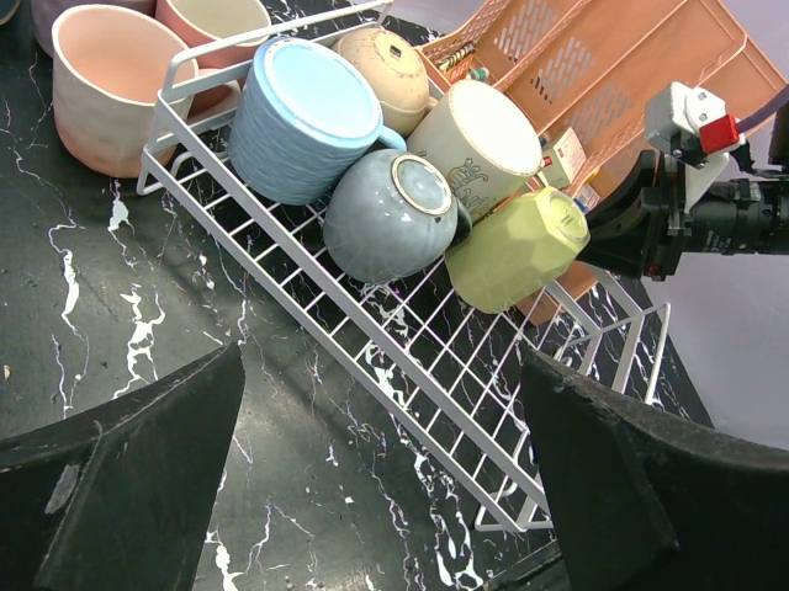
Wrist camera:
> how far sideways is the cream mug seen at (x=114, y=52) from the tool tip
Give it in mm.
Left by 197 mm
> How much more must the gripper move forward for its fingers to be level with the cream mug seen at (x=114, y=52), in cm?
Approx. 27.6 cm
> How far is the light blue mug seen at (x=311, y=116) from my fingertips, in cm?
Approx. 23.0 cm
